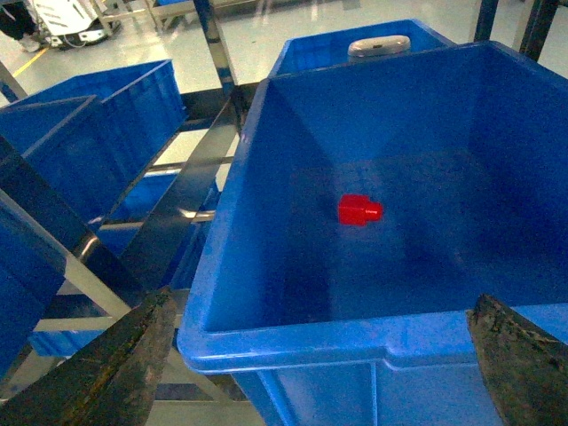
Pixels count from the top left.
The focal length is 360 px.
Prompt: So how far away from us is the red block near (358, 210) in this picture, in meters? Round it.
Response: Around 0.50 m.

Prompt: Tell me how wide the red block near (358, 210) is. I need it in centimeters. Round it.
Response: Maybe 6 cm.

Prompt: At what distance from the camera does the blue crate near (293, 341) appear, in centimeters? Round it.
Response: Close to 18 cm.

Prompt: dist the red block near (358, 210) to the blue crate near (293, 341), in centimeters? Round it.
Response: Estimated: 34 cm.

